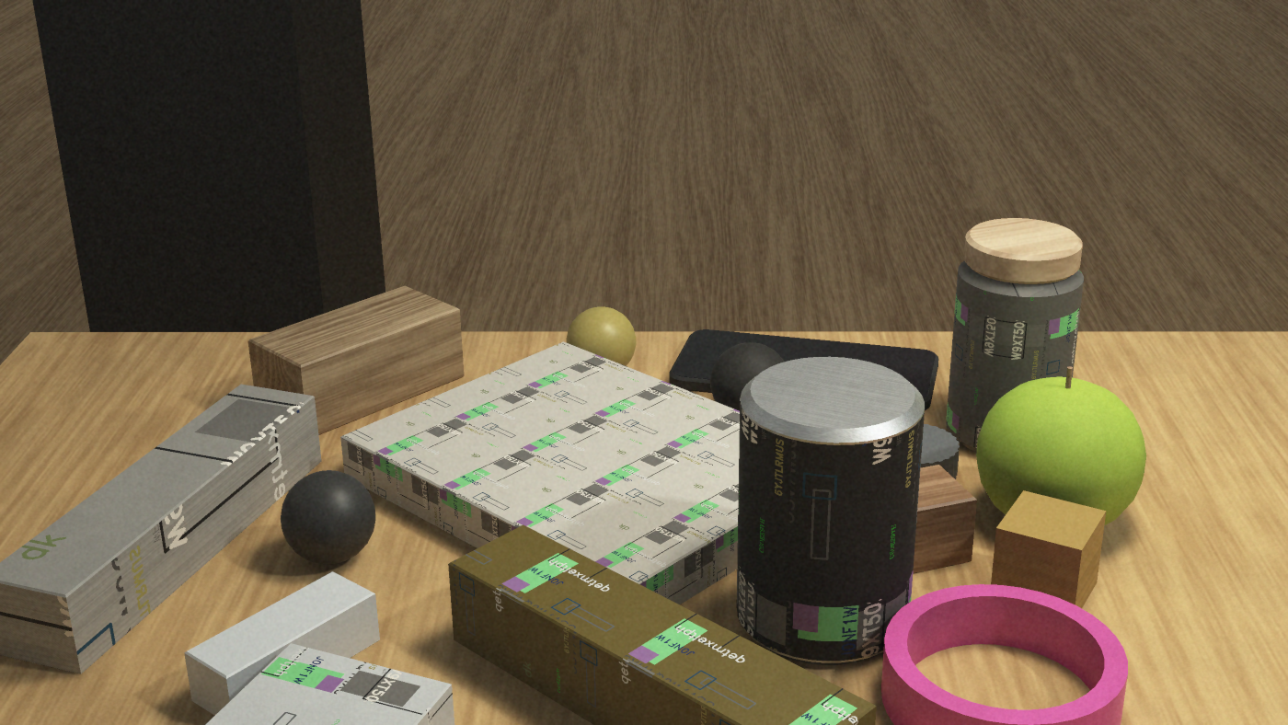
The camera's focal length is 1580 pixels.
Report the point-to-point distance between the spot at pixel (916, 411) and the cube @ (1049, 547). A rough figure will do. Tell me briefly.
Approximately 99 millimeters.
Along the camera's depth axis, how much farther is the spot at pixel (297, 358) than the ball @ (327, 517)? A rough figure will do. Tell me briefly.
Approximately 126 millimeters.
For this photo, is the cube @ (1049, 547) or the spot at pixel (1202, 114) closer to the camera? Tell me briefly.
The closer one is the cube @ (1049, 547).
Give me the depth of the box @ (153, 527). A rough figure will do. Tell me briefly.
It's 687 millimeters away.
What's the range from the camera to the spot at pixel (925, 498)? A rough figure will do. Tell me briefly.
It's about 710 millimeters away.
